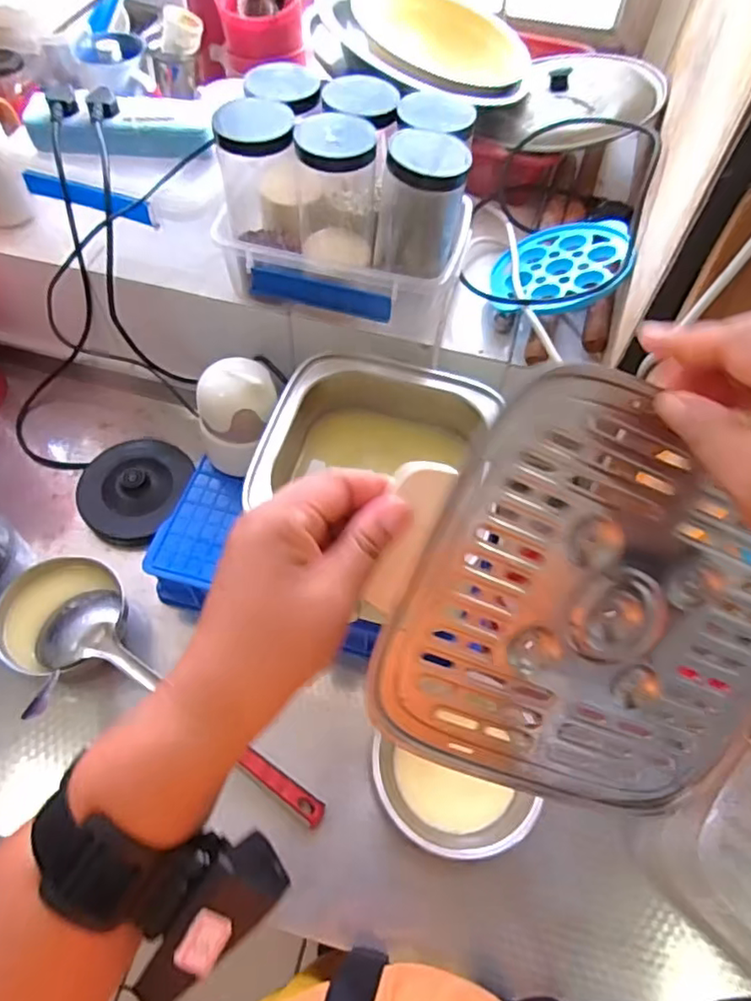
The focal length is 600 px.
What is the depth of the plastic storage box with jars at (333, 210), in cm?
60.0
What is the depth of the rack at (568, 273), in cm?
64.2
